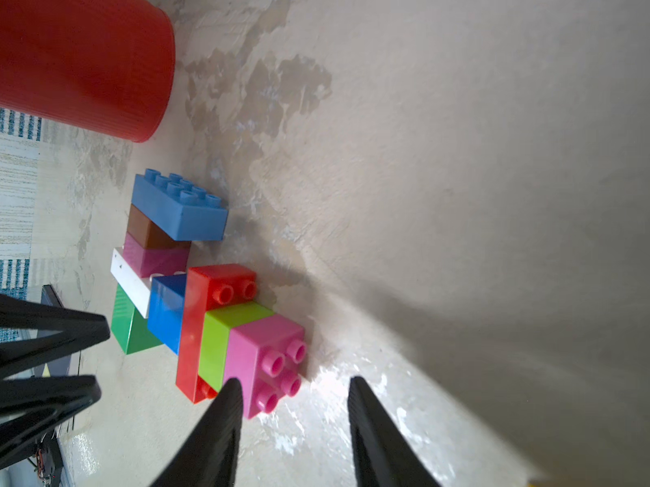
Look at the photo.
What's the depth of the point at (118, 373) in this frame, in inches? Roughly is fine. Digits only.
10

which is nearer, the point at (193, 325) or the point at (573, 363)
point at (573, 363)

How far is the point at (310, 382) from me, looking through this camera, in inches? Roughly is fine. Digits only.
5

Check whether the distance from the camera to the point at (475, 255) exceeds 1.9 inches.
Yes.

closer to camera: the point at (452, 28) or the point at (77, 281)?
point at (452, 28)

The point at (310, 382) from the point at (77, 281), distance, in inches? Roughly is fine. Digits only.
15

